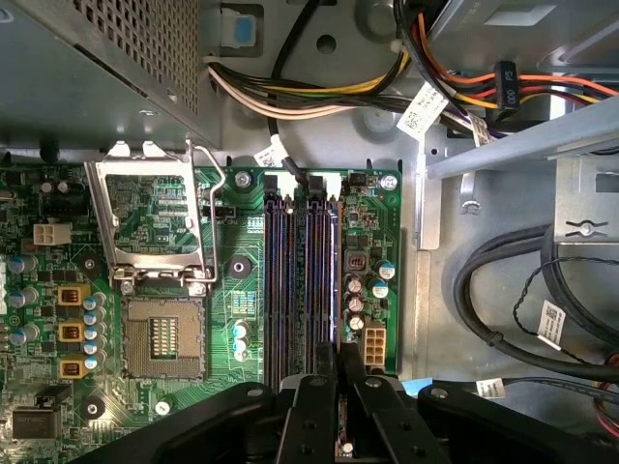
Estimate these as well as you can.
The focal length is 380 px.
How far does the camera sit from the spot at (337,159)? Tell me briefly.
Estimated at 19.8 centimetres.
How far does the camera sit from the ram at (336,291)? Tell me briefly.
Estimated at 18.0 centimetres.
How far does the camera sit from the processor socket at (160,333)? Tell me briefly.
Estimated at 19.2 centimetres.
